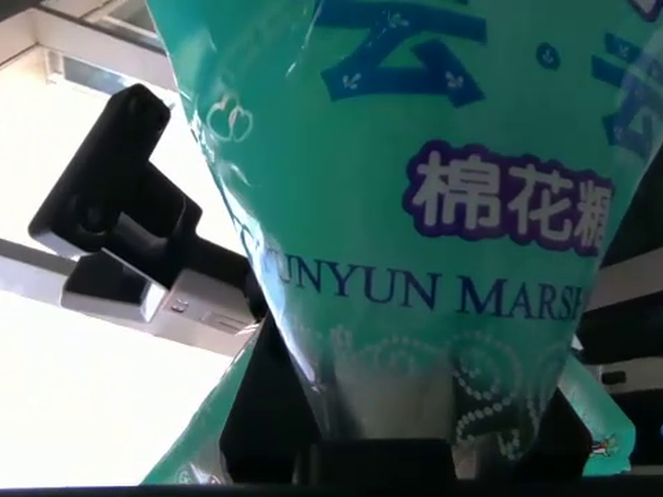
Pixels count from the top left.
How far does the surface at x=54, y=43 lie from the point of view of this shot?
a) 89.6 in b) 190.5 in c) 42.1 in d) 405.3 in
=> a
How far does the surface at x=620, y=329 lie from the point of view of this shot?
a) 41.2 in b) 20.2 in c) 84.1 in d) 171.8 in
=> b
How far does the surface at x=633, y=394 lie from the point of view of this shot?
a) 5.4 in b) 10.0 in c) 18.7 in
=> c
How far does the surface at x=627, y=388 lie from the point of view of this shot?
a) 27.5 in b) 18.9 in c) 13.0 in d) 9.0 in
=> b
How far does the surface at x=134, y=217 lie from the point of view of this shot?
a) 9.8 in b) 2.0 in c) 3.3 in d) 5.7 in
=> a
